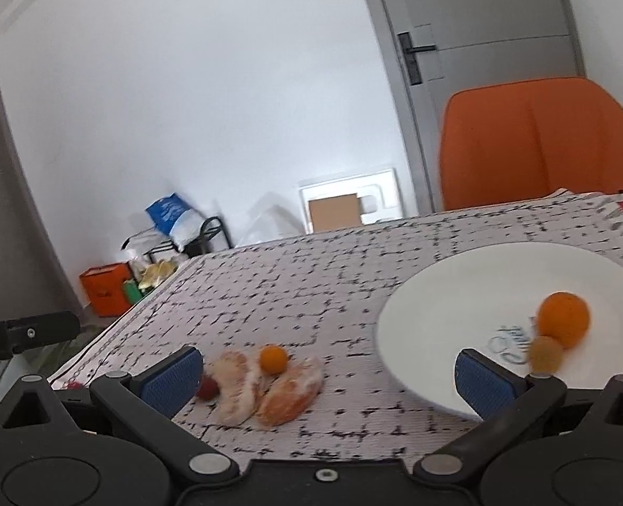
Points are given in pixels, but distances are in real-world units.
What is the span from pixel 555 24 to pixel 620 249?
60.22 inches

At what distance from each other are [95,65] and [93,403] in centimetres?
249.9

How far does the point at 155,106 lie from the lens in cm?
194.6

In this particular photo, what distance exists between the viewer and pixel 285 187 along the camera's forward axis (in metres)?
1.949

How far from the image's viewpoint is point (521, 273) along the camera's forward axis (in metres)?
0.310

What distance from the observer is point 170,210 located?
2.011 m

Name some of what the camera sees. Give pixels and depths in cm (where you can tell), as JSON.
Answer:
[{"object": "red fruit", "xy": [207, 386]}, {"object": "small orange fruit", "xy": [272, 359], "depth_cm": 32.1}, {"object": "white plate", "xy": [448, 308], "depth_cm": 31.4}, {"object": "small brown fruit", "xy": [546, 353], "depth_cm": 21.4}]

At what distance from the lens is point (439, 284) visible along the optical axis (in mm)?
328

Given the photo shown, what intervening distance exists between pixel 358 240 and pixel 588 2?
1451 millimetres

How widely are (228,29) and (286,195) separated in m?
0.890

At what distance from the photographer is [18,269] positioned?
218.0 cm

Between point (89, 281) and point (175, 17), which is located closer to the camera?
point (175, 17)

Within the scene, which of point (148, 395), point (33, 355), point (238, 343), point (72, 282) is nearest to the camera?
point (148, 395)

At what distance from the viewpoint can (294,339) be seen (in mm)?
360

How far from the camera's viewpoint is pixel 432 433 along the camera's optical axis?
0.221 metres

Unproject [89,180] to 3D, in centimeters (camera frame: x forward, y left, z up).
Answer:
(227.2, 146.3, 47.7)

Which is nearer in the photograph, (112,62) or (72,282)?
(112,62)

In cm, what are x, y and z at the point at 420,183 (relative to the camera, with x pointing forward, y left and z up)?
(173.1, -49.2, 31.7)
